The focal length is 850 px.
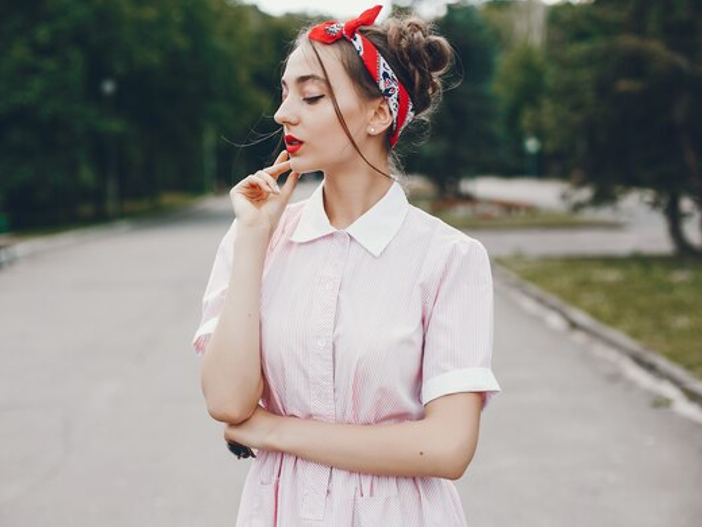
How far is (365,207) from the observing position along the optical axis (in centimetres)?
184

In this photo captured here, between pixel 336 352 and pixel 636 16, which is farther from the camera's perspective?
pixel 636 16

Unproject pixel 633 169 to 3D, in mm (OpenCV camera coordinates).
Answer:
(5128, -1702, 15657)

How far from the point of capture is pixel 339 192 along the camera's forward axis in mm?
1836

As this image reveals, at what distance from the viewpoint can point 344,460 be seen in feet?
5.43

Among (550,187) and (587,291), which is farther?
(550,187)

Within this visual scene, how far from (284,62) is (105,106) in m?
30.7

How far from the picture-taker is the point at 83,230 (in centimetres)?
2562

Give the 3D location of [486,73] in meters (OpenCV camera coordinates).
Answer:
(5.34, -7.48, 33.85)

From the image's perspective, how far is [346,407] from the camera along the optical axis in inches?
66.4

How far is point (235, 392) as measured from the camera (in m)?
1.67

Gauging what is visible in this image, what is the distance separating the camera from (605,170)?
15.9 meters

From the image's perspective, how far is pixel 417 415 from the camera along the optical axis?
1753 mm

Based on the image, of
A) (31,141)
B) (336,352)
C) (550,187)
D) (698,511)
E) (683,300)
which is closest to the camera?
(336,352)

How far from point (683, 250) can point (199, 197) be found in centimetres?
4186

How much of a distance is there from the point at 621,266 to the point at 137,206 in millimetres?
31681

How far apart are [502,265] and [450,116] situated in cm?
1816

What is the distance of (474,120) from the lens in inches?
1313

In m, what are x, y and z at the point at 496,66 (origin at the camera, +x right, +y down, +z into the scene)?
(5.88, -7.97, 34.84)

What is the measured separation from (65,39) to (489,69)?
16.2 m

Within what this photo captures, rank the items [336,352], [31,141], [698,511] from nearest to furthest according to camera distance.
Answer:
[336,352]
[698,511]
[31,141]

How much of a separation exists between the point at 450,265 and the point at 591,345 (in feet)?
24.2
